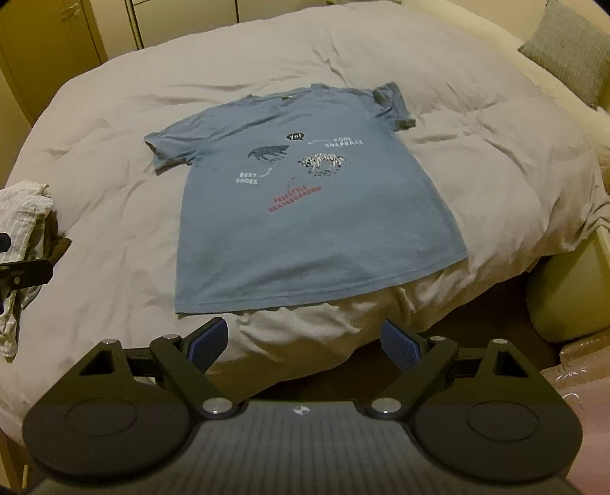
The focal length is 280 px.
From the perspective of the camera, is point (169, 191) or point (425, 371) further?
point (169, 191)

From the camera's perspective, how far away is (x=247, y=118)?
614 millimetres

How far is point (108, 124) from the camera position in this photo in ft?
2.036

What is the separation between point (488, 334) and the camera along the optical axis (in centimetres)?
90.1

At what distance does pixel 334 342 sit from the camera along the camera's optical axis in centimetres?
41.8

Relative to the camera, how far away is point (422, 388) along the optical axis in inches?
2.43

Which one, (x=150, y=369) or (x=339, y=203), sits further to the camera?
(x=339, y=203)

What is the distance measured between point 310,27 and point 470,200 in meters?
0.961

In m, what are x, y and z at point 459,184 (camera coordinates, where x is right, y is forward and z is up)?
(0.323, 0.508, 0.156)

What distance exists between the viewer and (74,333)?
351mm

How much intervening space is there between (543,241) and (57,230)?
118.2 centimetres

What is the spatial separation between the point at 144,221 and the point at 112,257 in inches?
3.54

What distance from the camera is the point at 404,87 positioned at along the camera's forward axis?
2.096 ft

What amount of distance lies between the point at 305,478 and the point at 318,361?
421mm

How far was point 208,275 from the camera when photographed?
40.2 cm

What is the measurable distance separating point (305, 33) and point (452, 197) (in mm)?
908

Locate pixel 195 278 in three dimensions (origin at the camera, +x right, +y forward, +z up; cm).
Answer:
(-15.5, 39.9, -2.6)

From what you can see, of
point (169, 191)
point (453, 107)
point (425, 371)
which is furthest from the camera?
point (453, 107)

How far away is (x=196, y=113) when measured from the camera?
2.092 ft

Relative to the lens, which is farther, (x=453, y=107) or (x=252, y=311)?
(x=453, y=107)

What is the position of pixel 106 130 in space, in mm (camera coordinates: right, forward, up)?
(-551, 607, 368)

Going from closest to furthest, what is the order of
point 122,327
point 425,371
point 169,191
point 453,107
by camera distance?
point 425,371 → point 122,327 → point 169,191 → point 453,107

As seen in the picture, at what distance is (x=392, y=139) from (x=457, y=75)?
17.30 inches
